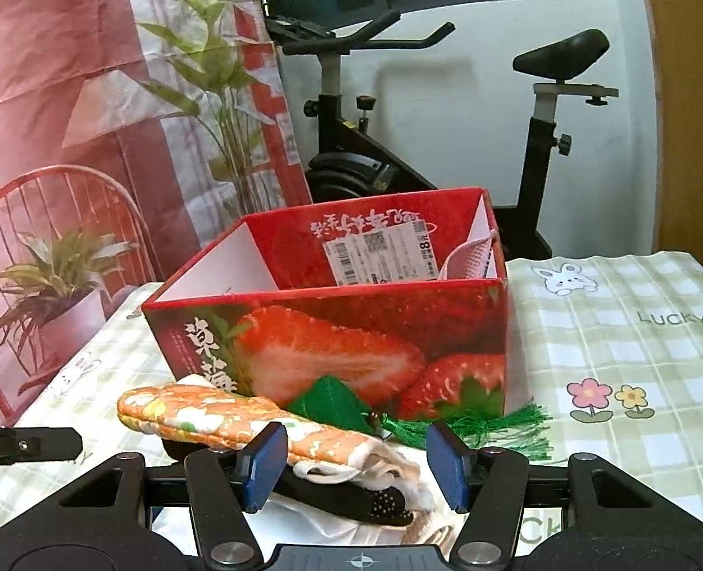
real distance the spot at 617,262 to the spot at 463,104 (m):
0.874
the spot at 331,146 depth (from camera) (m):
1.192
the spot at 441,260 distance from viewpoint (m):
0.494
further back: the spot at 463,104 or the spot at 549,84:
spot at 463,104
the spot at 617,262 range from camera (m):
0.505
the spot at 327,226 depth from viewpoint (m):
0.511
